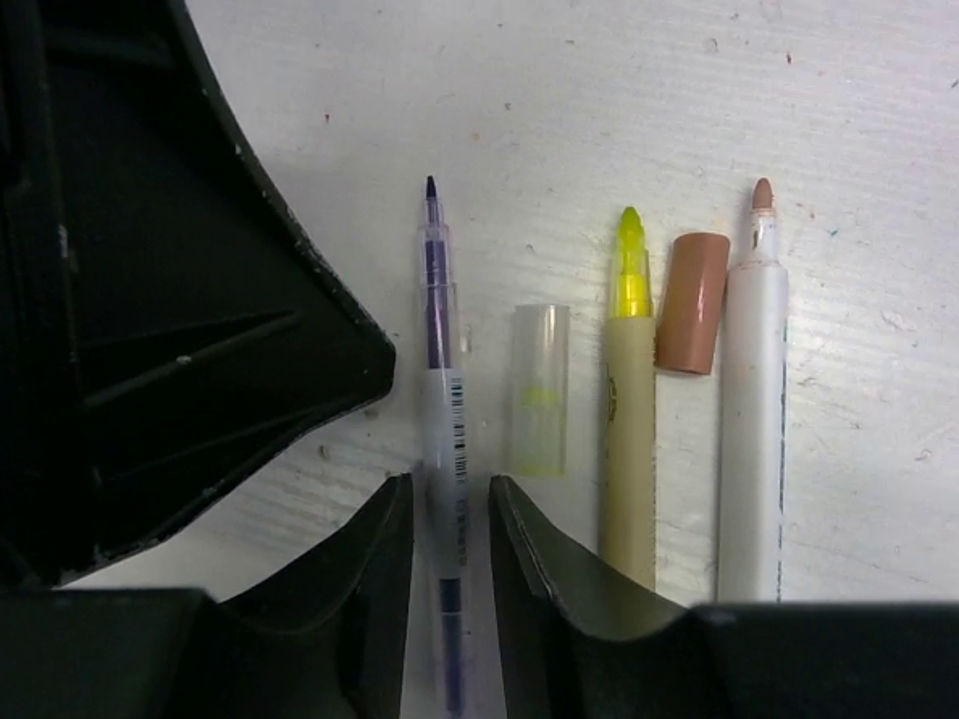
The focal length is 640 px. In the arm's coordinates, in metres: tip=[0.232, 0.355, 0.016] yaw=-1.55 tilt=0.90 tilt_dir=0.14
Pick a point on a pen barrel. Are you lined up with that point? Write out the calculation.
Pen barrel: pixel (627, 525)
Where the gripper would land if lowered straight down: (449, 474)
Offset right in the picture ≈ 0.041 m
Offset up in the picture ≈ -0.011 m
Picture right, in the arm's axes = (cos(yaw), sin(yaw)) = (cos(-1.55), sin(-1.55)) = (0.021, -1.000)
Picture up, in the arm's axes = (-sin(yaw), cos(yaw)) = (1.000, 0.021)
Move = offset right × picture right + offset up × picture up = 0.041 × (0.021, -1.000) + (-0.011) × (1.000, 0.021) = (-0.010, -0.041) m
Goal = tip + move = (0.232, 0.355) + (-0.010, -0.041) = (0.222, 0.314) m
Distance to move = √((-0.010)² + (-0.041)²) = 0.042 m
Lined up (within 0.02 m)? 0.042 ≥ 0.02, so no
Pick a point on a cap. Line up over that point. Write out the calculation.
Cap: pixel (695, 286)
Where the gripper would land if lowered straight down: (449, 474)
Offset right in the picture ≈ 0.055 m
Offset up in the picture ≈ 0.042 m
Picture right, in the arm's axes = (cos(yaw), sin(yaw)) = (cos(-1.55), sin(-1.55)) = (0.021, -1.000)
Picture up, in the arm's axes = (-sin(yaw), cos(yaw)) = (1.000, 0.021)
Move = offset right × picture right + offset up × picture up = 0.055 × (0.021, -1.000) + 0.042 × (1.000, 0.021) = (0.043, -0.054) m
Goal = tip + move = (0.232, 0.355) + (0.043, -0.054) = (0.275, 0.301) m
Distance to move = √(0.043² + (-0.054)²) = 0.069 m
Lined up before the move (within 0.02 m)? 0.069 ≥ 0.02, so no
